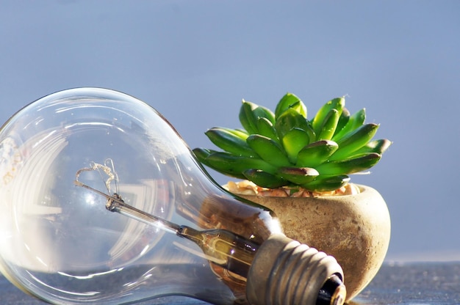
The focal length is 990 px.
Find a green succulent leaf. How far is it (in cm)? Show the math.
Location: (236, 163)
Edge pixels: (203, 160), (275, 168)
Span in the image = sqrt((275 - 203)^2 + (168 - 160)^2) = 72 px
Physical span ≈ 2.3 cm
Depth = focal length * physical span / span in the image = 990 * 2.3 / 72 = 31.6 cm
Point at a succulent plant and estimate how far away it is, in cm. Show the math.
Location: (295, 146)
Edge pixels: (193, 150), (390, 143)
Span in the image = sqrt((390 - 193)^2 + (150 - 143)^2) = 197 px
Physical span ≈ 6.2 cm
Depth = focal length * physical span / span in the image = 990 * 6.2 / 197 = 31.2 cm
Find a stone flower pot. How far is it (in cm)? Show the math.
Location: (338, 230)
Edge pixels: (238, 195), (385, 252)
Span in the image = sqrt((385 - 238)^2 + (252 - 195)^2) = 158 px
Physical span ≈ 4.8 cm
Depth = focal length * physical span / span in the image = 990 * 4.8 / 158 = 30.1 cm
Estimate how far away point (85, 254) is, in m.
0.272
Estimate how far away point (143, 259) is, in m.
0.276
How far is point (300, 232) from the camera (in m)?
0.297
